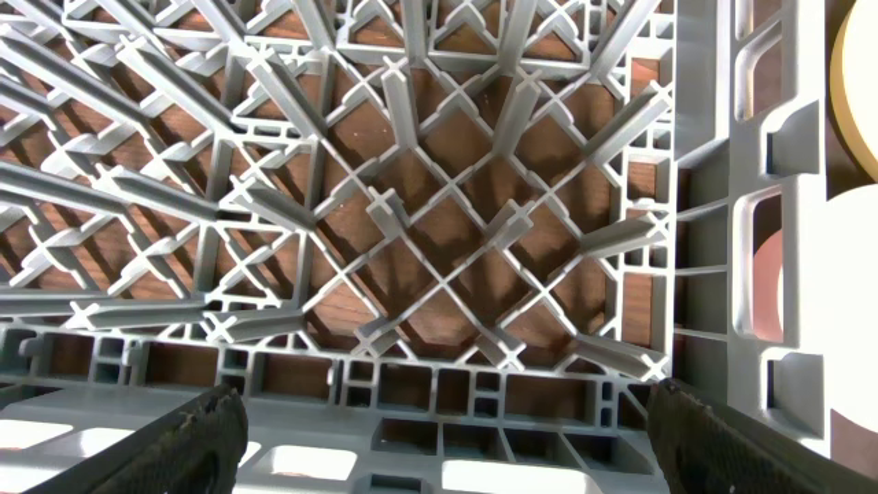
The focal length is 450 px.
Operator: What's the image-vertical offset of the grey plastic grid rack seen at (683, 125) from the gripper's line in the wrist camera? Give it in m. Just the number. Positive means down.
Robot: -0.025
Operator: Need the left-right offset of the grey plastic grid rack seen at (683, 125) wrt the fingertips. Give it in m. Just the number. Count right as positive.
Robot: +0.134
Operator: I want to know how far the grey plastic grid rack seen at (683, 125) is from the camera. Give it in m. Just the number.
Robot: 0.244
